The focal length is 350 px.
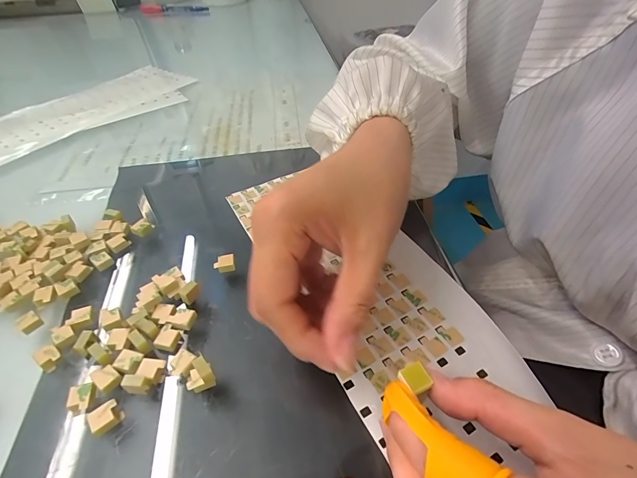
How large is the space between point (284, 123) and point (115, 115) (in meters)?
0.185

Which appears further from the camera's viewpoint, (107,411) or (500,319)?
(500,319)

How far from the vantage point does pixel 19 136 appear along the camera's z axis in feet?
1.123

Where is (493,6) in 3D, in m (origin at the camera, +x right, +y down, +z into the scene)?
(0.129, -0.172, 0.260)

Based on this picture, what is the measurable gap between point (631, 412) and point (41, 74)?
1045mm

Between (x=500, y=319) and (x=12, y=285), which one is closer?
(x=12, y=285)

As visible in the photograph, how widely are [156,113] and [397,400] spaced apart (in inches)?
15.05

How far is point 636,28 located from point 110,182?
0.375 meters

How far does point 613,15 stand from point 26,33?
86.7cm

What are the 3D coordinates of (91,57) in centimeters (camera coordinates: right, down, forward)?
(-45.8, -36.6, 70.9)

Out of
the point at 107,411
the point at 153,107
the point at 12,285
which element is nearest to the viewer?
the point at 107,411

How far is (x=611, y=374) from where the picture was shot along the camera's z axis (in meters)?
0.265

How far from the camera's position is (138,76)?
45.1 centimetres

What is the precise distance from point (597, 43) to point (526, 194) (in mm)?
102

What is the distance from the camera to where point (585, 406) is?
0.278 meters

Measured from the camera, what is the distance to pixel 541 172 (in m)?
0.253

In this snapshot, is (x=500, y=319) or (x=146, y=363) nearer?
(x=146, y=363)

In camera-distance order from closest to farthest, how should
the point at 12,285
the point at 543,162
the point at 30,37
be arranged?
the point at 12,285
the point at 543,162
the point at 30,37

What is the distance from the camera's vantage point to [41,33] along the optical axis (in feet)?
2.108

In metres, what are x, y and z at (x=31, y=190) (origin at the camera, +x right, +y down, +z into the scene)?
(-0.245, -0.041, 0.300)

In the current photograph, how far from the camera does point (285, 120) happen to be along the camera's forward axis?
0.375m

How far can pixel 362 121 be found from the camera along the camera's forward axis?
0.209 meters

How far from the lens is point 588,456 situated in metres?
0.114
